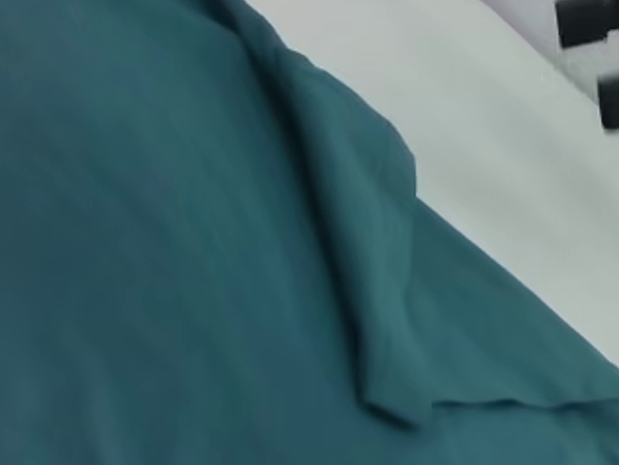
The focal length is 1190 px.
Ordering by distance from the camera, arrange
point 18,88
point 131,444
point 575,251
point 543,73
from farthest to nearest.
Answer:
point 543,73, point 575,251, point 18,88, point 131,444

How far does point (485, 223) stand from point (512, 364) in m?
0.12

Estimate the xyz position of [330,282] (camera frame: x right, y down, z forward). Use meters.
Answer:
(0.008, 0.019, 0.456)

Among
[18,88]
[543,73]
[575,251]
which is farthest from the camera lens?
[543,73]

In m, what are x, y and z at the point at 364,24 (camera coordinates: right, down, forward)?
(0.032, -0.123, 0.704)

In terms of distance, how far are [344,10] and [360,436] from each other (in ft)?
1.21

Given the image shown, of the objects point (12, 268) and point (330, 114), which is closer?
point (12, 268)

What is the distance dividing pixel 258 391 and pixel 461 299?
0.15m

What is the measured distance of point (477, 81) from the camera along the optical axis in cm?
74.8

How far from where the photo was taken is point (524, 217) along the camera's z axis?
620 millimetres

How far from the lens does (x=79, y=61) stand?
1.557ft

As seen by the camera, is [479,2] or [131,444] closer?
[131,444]

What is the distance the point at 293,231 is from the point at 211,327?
3.40 inches

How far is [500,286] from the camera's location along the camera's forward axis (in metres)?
0.52

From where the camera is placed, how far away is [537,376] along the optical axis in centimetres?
48.6

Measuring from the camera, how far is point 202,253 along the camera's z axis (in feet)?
1.39

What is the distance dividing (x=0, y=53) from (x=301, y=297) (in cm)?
14.1

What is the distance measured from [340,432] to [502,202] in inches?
10.28

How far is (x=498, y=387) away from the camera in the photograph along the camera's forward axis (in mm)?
463

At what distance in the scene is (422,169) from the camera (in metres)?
0.59

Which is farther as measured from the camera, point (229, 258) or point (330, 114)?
point (330, 114)

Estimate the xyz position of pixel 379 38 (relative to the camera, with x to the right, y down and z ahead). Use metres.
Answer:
(0.041, -0.115, 0.702)

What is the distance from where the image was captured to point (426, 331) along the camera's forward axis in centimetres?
46.7
